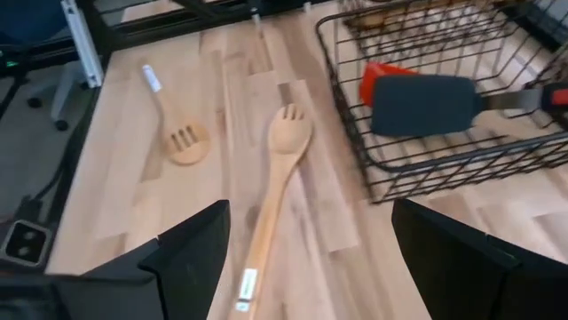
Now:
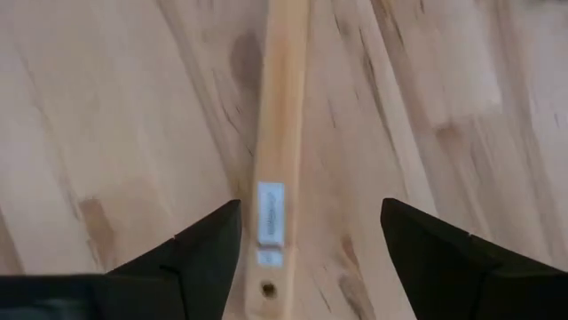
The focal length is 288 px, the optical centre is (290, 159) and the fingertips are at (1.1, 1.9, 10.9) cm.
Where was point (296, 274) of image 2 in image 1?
out of view
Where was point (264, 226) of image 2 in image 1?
[243, 289]
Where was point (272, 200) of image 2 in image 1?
[250, 276]
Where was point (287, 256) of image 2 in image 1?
[251, 306]
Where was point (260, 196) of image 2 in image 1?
[245, 275]
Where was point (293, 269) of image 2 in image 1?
[253, 315]
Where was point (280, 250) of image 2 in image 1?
[248, 302]
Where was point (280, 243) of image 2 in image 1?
[249, 298]
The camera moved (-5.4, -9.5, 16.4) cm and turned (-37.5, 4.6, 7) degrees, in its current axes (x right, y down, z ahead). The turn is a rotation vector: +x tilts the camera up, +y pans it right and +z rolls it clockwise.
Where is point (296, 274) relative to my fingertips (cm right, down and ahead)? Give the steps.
Same point in image 1: out of view, so can't triangulate
Estimated depth ≈ 14.7 cm
Right of the camera = (x - centre x) · depth / focal length = (296 - 290) · 14.7 / 288 = 0.3 cm
Down from the camera = (y - centre y) · depth / focal length = (274 - 159) · 14.7 / 288 = 5.9 cm
Offset = (right, down, depth) - fingertips = (0.3, 5.9, 14.7) - (1.1, 1.9, 10.9) = (-0.8, 4.0, 3.8) cm
Between the fingers? no
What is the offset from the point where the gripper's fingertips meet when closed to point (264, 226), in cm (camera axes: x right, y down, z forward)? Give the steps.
Same point in image 1: (243, 289)
Lens distortion: small
Without the rotation = (243, 289) rotated by (37.5, -4.6, -7) degrees = (226, 98)
Disparity in y = 98 - 226 = -128 px
Pixels from centre = 98 - 159 = -61 px
Depth = (focal length · move down - pixels from centre · move ahead) / disparity = (288 · (-9.5) - (-61) · 16.4) / (-128) = (-2736 - (-1000.4)) / (-128) = -1735.6 / (-128) = 13.6 cm
Right of the camera = (x - centre x) · depth / focal length = (264 - 290) · 13.6 / 288 = -1.2 cm
Down from the camera = (y - centre y) · depth / focal length = (226 - 159) · 13.6 / 288 = 3.2 cm
Offset = (right, down, depth) - fingertips = (-1.2, 3.2, 13.6) - (1.1, 1.9, 10.9) = (-2.3, 1.3, 2.7) cm
Between the fingers? no
